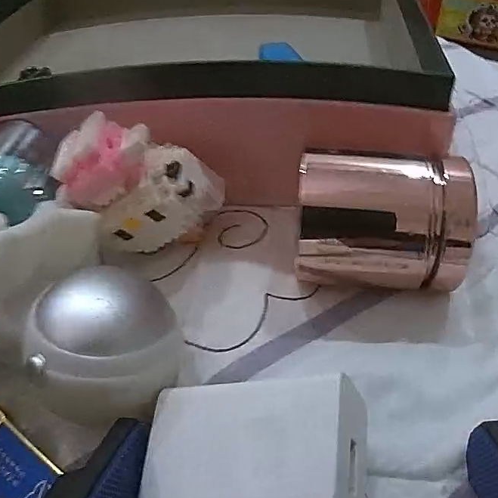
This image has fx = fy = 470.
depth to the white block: 9.3 cm.
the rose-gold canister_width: 5.0 cm.
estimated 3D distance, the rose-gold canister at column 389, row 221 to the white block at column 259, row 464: 7.3 cm.
